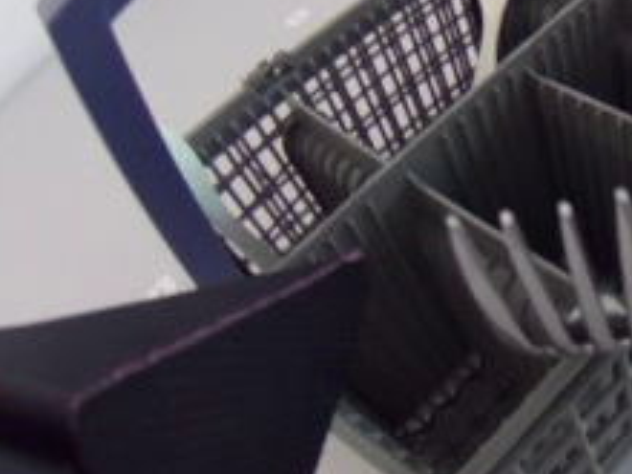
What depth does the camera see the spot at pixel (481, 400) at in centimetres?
23.9 cm
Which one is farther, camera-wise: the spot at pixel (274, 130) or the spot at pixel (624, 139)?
the spot at pixel (274, 130)
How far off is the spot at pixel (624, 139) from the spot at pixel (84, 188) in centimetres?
37.8 cm
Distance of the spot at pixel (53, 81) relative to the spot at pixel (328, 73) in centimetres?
43.7 cm
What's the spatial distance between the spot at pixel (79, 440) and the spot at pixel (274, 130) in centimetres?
19.2 cm
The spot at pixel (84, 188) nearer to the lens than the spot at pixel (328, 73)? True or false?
false
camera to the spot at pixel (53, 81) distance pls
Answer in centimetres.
57.9 cm
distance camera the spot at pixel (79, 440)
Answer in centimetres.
4.8 cm
